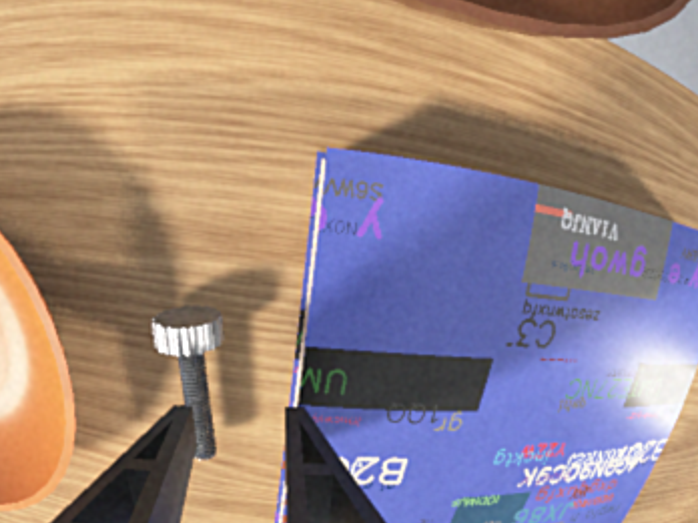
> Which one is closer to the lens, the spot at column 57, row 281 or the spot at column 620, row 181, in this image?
the spot at column 57, row 281
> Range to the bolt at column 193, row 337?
around 4.1 inches
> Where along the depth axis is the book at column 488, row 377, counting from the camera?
around 4.2 inches
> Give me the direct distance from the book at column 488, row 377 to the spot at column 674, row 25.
around 6.2 inches
